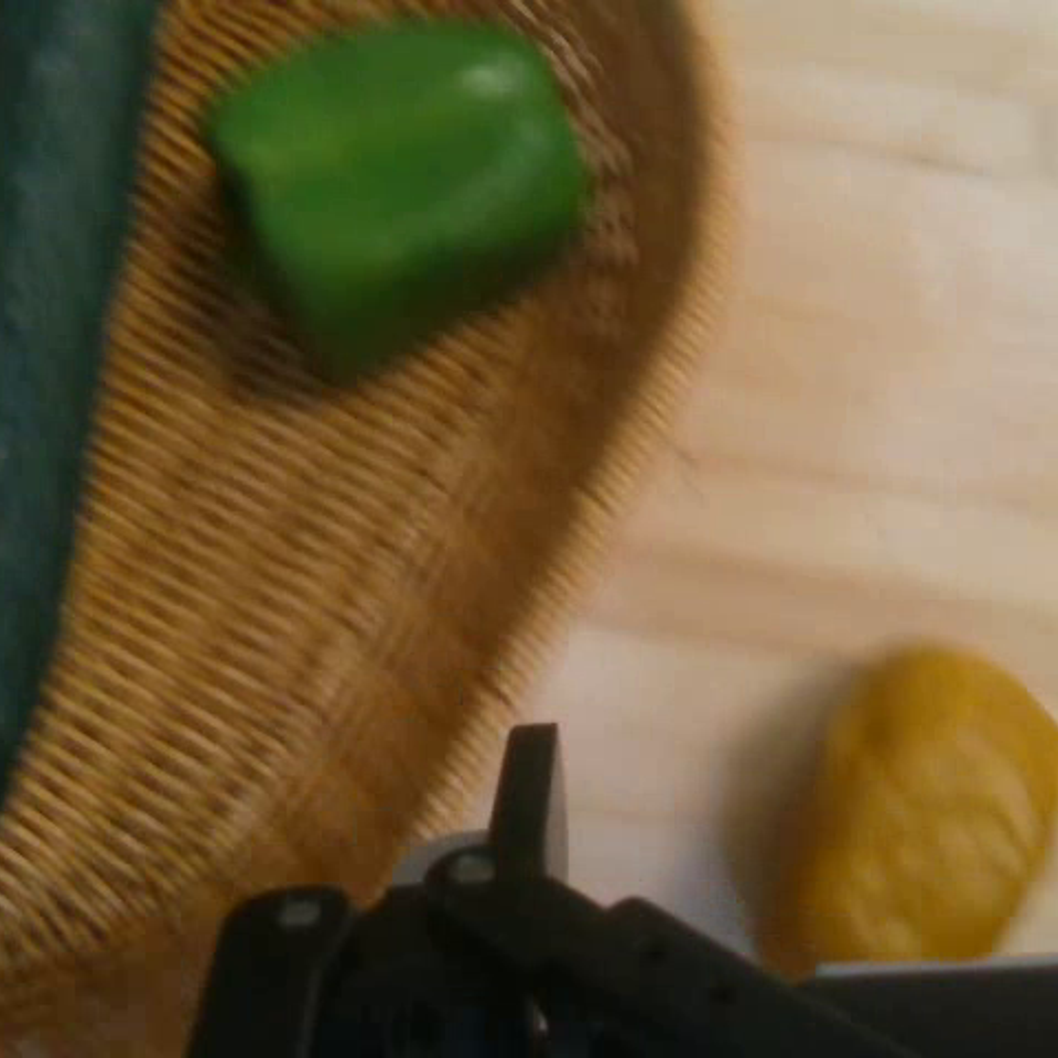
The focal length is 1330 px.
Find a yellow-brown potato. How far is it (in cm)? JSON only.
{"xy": [933, 801], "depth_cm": 28.8}
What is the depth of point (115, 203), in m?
0.287
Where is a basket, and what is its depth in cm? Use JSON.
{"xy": [342, 640], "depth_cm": 32.8}
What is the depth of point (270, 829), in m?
0.319
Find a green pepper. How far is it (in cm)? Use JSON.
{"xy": [395, 179], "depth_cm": 28.7}
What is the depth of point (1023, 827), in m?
0.289
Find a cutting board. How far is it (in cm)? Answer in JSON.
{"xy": [1001, 375], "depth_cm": 36.0}
